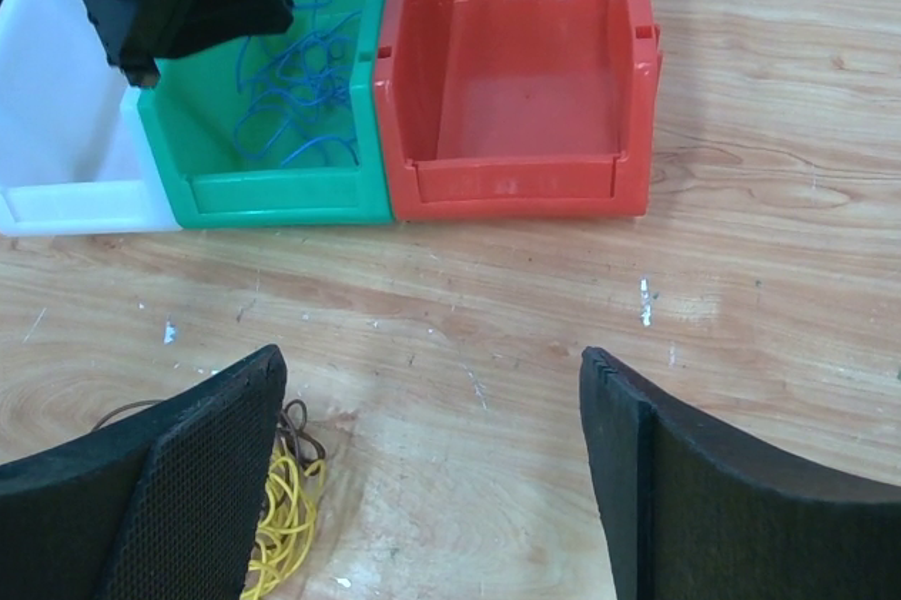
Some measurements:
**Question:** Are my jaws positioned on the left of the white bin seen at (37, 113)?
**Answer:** No

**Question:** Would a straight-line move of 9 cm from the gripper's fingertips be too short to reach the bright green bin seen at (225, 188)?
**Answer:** Yes

